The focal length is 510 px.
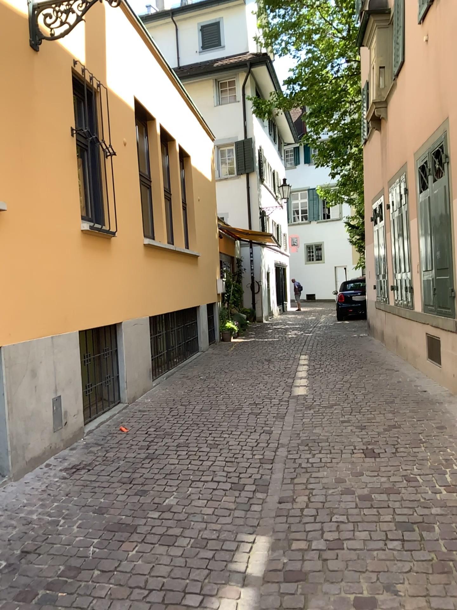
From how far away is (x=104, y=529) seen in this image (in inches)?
121

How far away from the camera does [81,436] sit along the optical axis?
4.83m

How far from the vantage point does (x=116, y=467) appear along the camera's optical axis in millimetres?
4066

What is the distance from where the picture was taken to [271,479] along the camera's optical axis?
3.76m

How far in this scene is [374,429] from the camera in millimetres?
4695

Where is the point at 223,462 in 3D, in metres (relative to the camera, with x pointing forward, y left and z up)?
(4.13, 0.05, -1.29)

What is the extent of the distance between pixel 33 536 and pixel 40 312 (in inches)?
74.8

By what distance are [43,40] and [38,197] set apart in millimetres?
1437

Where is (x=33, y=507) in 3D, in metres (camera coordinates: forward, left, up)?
(3.37, 1.30, -1.36)

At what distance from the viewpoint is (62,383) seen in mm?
4613

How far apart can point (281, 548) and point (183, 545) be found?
1.79 ft

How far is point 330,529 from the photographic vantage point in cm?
294

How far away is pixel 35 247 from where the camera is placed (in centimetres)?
428

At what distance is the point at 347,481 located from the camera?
141 inches

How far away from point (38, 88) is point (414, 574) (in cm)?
459

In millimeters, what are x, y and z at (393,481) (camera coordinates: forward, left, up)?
(3521, -1134, -1236)
